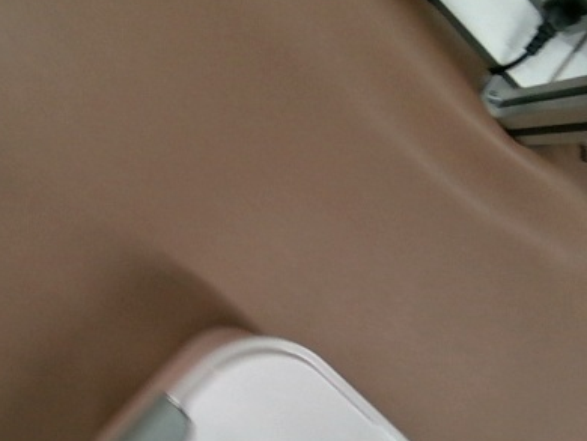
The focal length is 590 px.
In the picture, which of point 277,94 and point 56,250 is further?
point 277,94

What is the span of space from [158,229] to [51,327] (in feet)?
0.406

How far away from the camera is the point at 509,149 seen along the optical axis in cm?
58.2

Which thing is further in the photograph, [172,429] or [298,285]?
[298,285]

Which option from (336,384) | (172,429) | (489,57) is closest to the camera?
(172,429)

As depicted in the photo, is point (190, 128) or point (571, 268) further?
point (571, 268)

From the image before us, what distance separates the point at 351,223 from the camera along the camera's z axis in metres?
0.550

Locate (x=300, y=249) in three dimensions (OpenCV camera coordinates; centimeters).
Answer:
(0.6, 2.7, 53.7)

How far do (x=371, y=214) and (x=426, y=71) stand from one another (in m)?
0.140

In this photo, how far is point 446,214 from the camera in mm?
577

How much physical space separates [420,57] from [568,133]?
14.6cm

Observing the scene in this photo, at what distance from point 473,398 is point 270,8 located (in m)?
0.429

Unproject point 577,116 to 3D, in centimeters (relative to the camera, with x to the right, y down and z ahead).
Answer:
(21.5, -7.8, 46.4)

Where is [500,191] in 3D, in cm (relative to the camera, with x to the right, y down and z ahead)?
(20.2, -2.7, 58.9)

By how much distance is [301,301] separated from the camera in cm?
54.2

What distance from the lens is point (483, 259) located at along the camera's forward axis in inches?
23.35

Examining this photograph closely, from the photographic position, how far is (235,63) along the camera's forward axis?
50.8cm

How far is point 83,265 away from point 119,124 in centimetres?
12.2

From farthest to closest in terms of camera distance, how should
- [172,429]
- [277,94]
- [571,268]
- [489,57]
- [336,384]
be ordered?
[571,268] > [489,57] > [277,94] > [336,384] > [172,429]

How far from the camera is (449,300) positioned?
586 mm

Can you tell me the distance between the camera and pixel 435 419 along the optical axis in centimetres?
59.3

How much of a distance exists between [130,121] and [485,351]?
0.414 m

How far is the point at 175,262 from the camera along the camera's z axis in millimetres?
505
